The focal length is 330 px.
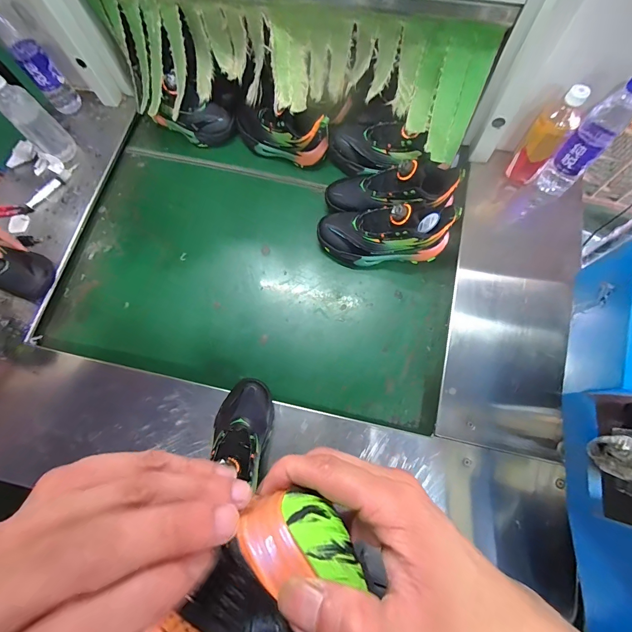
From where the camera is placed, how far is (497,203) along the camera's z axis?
2.285 ft

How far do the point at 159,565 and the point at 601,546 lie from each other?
1.610 feet

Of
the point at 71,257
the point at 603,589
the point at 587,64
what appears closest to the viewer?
the point at 603,589

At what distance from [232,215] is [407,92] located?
16.82 inches

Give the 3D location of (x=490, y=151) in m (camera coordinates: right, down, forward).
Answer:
(0.359, -0.337, 0.687)

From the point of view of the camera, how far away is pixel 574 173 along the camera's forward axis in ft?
2.06

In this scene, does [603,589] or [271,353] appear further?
[271,353]

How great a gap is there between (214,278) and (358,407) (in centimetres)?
39.6

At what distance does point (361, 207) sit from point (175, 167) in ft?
1.47

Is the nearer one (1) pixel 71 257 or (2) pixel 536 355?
(2) pixel 536 355

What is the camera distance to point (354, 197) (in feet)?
2.26

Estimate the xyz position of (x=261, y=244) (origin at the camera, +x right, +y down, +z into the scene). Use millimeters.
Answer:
(-118, -155, 728)

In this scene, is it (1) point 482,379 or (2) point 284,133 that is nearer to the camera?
(1) point 482,379

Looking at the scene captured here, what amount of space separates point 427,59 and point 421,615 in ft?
2.50

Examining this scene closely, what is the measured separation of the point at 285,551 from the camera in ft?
0.45

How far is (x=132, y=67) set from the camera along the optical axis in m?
0.71

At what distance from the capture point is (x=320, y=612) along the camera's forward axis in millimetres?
118

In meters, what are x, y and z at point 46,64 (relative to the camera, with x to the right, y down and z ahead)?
(-0.559, -0.521, 0.710)

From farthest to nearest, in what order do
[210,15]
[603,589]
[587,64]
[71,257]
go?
[71,257] > [210,15] > [587,64] > [603,589]

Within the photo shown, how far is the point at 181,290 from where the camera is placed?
0.70m

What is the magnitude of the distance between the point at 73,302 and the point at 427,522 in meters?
0.80

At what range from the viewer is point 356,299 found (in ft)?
2.24

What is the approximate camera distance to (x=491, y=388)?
588mm
